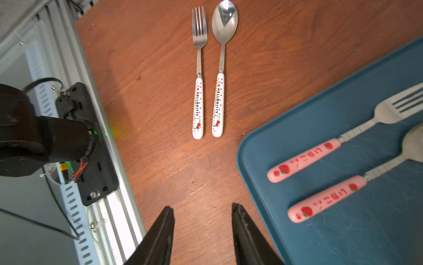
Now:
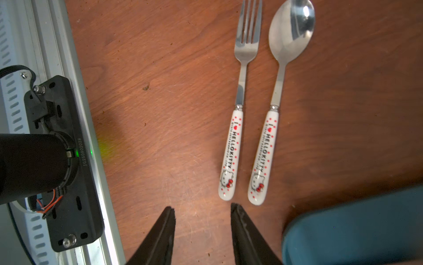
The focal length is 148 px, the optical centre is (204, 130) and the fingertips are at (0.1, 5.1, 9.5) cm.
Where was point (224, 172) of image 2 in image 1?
[194, 119]
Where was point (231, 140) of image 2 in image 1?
[196, 98]
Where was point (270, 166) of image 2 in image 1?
[222, 108]
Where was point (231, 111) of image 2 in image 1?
[195, 80]
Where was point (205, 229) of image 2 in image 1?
[188, 165]
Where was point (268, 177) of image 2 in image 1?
[222, 116]
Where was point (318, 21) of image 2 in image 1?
[242, 13]
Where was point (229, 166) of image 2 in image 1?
[196, 114]
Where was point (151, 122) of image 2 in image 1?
[144, 100]
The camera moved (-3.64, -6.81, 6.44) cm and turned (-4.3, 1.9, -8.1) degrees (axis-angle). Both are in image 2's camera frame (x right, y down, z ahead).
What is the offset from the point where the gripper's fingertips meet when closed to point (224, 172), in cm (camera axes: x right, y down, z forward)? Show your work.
In image 1: (194, 119)
Lens distortion: small
Without the rotation = (194, 119) rotated by (4.3, -1.9, 8.1) degrees = (191, 106)
Disparity in y = 106 - 172 = -66 px
Pixels from centre = 106 - 130 = -24 px
Depth = (focal length * move down - pixels from centre * move ahead) / disparity = (148 * (-6.81) - (-24) * 6.44) / (-66) = (-1007.88 - (-154.56)) / (-66) = -853.32 / (-66) = 12.9 cm
Right of the camera ~ 1.7 cm
Down from the camera ~ 3.5 cm
From the fingertips = (right, down, depth) - fingertips = (1.7, 3.5, 12.9) - (0.1, 5.1, 9.5) = (1.6, -1.6, 3.4) cm
Between the fingers? no
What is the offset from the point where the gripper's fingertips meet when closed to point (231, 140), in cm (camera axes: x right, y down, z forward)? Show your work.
In image 1: (196, 98)
Lens distortion: small
Without the rotation = (196, 98) rotated by (4.3, -1.9, 8.1) degrees = (196, 85)
Disparity in y = 85 - 140 = -55 px
Pixels from centre = 85 - 130 = -45 px
Depth = (focal length * move down - pixels from centre * move ahead) / disparity = (148 * (-6.81) - (-45) * 6.44) / (-55) = (-1007.88 - (-289.8)) / (-55) = -718.08 / (-55) = 13.1 cm
Right of the camera = (x - centre x) * depth / focal length = (231 - 204) * 13.1 / 148 = 2.4 cm
Down from the camera = (y - centre y) * depth / focal length = (140 - 130) * 13.1 / 148 = 0.9 cm
From the fingertips = (right, down, depth) - fingertips = (2.4, 0.9, 13.1) - (0.1, 5.1, 9.5) = (2.3, -4.2, 3.6) cm
Between the fingers? no
